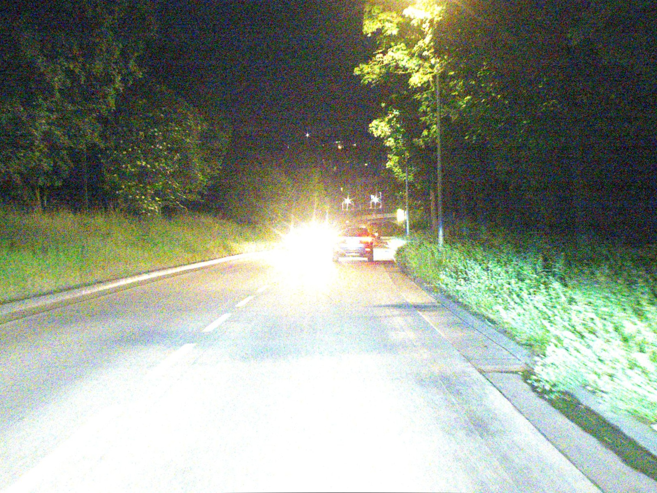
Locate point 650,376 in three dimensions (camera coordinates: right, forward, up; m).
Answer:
(2.26, 9.88, -0.91)

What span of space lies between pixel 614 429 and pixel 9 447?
14.5 feet

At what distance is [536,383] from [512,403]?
1543 millimetres

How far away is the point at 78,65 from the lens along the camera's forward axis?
33581mm

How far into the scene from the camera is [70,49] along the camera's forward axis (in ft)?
108

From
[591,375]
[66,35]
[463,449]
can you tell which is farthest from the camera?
[66,35]

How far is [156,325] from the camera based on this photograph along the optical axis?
2081 cm

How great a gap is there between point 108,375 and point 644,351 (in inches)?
220

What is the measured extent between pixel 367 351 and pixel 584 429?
21.6ft

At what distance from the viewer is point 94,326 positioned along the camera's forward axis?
20843mm

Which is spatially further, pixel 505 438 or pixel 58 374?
pixel 58 374

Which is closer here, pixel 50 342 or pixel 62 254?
pixel 50 342

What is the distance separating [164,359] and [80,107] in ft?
66.0

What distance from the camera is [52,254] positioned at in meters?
29.0

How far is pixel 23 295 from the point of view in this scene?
982 inches

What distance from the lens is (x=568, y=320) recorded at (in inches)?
573

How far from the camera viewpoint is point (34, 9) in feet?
117

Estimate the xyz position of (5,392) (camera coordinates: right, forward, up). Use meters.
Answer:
(-2.89, 12.63, -1.30)

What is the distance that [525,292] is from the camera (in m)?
18.7

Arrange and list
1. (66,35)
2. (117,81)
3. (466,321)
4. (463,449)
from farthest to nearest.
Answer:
(66,35) → (117,81) → (466,321) → (463,449)

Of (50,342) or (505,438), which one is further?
(50,342)

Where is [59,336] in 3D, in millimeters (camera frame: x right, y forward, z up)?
(-3655, 19143, -1215)

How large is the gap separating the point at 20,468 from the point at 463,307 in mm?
15683
